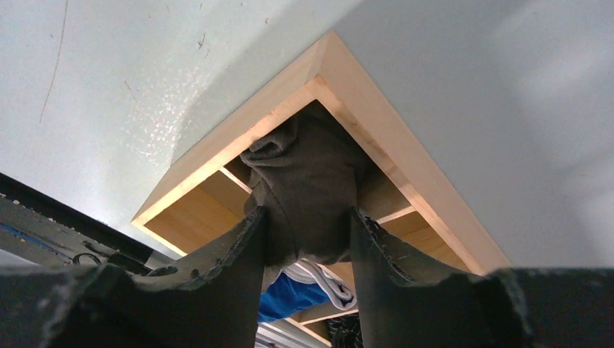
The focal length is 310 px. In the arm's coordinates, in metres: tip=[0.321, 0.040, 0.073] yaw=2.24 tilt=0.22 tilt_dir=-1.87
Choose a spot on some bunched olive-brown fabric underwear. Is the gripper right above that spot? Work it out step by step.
Bunched olive-brown fabric underwear: at (307, 163)
Where the gripper would land: (308, 211)
Gap right in the image ≈ -0.002 m
Gap up in the image ≈ 0.025 m
Image right, in the arm's axes = (cos(yaw), sin(yaw)) = (cos(2.24), sin(2.24)) = (-0.620, 0.784)
Image up, in the arm's axes = (-sin(yaw), cos(yaw)) = (-0.784, -0.620)
Move = gap right × image right + gap up × image up = -0.002 × (-0.620, 0.784) + 0.025 × (-0.784, -0.620) = (-0.018, -0.017) m
New position = tip + move = (0.321, 0.040) + (-0.018, -0.017) = (0.303, 0.023) m
Distance to move = √((-0.018)² + (-0.017)²) = 0.025 m
Lined up (within 0.02 m)? 0.025 ≥ 0.02, so no
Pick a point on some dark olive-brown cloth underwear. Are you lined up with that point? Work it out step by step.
Dark olive-brown cloth underwear: at (307, 188)
Where the gripper would land: (308, 211)
Gap right in the image ≈ -0.001 m
Gap up in the image ≈ 0.017 m
Image right, in the arm's axes = (cos(yaw), sin(yaw)) = (cos(2.24), sin(2.24)) = (-0.620, 0.784)
Image up, in the arm's axes = (-sin(yaw), cos(yaw)) = (-0.784, -0.620)
Move = gap right × image right + gap up × image up = -0.001 × (-0.620, 0.784) + 0.017 × (-0.784, -0.620) = (-0.013, -0.011) m
New position = tip + move = (0.321, 0.040) + (-0.013, -0.011) = (0.308, 0.029) m
Distance to move = √((-0.013)² + (-0.011)²) = 0.017 m
Lined up (within 0.02 m)? 0.017 < 0.02, so yes
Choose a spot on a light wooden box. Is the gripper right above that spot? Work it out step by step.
Light wooden box: at (405, 182)
Where the gripper would land: (308, 211)
Gap right in the image ≈ 0.042 m
Gap up in the image ≈ 0.019 m
Image right, in the arm's axes = (cos(yaw), sin(yaw)) = (cos(2.24), sin(2.24)) = (-0.620, 0.784)
Image up, in the arm's axes = (-sin(yaw), cos(yaw)) = (-0.784, -0.620)
Move = gap right × image right + gap up × image up = 0.042 × (-0.620, 0.784) + 0.019 × (-0.784, -0.620) = (-0.041, 0.021) m
New position = tip + move = (0.321, 0.040) + (-0.041, 0.021) = (0.280, 0.061) m
Distance to move = √((-0.041)² + 0.021²) = 0.046 m
Lined up (within 0.02 m)? 0.046 ≥ 0.02, so no
